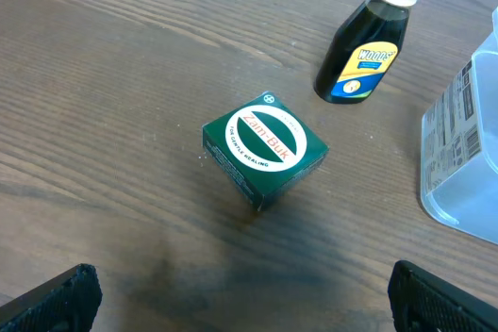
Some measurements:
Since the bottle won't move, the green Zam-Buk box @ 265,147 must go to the right in the image to meet it.
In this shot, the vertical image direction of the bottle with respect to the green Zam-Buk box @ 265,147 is up.
